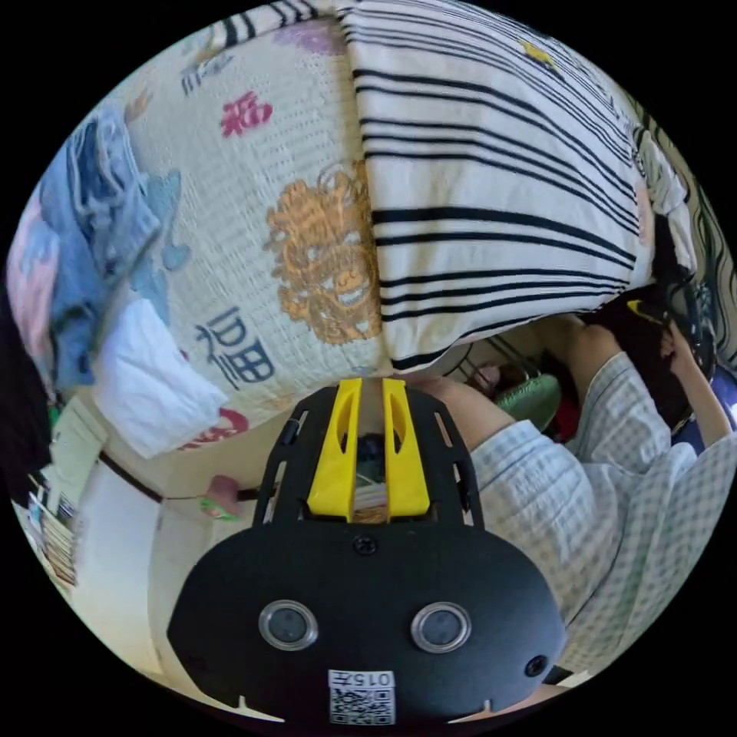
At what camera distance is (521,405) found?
18.66 inches

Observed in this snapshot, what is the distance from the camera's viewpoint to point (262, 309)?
0.699 feet

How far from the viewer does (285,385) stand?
278 millimetres

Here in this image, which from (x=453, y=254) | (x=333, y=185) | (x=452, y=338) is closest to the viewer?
(x=333, y=185)

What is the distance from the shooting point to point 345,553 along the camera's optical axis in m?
0.044

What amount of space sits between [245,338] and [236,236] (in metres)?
0.115

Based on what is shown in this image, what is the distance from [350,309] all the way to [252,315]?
11.0 cm

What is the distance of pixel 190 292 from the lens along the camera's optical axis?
18.2 cm

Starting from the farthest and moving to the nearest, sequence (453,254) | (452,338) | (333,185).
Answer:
(452,338)
(453,254)
(333,185)

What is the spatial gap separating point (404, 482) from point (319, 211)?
0.232 meters

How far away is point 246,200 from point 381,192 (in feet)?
0.437

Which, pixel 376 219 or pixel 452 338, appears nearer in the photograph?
pixel 376 219

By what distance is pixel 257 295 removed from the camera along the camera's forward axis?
0.204 meters

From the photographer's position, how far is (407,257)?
20.2 cm

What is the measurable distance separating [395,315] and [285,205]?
0.545 ft

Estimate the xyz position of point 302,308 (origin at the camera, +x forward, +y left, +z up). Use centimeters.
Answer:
(22.2, 7.5, 7.5)

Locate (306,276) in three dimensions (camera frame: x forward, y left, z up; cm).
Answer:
(20.6, 6.7, 10.5)

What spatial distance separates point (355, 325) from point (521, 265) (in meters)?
0.232

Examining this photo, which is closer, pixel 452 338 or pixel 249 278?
pixel 249 278

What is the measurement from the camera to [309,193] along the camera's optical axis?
0.519 feet

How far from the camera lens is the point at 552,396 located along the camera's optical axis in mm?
487

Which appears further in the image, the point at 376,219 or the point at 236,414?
the point at 236,414

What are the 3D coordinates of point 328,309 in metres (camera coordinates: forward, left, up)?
(0.228, 0.047, 0.075)
